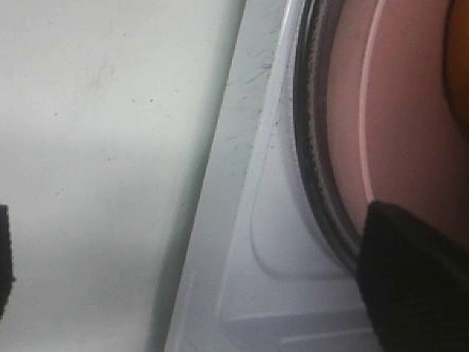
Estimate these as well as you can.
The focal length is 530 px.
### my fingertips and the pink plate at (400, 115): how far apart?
My estimate: 173 millimeters.

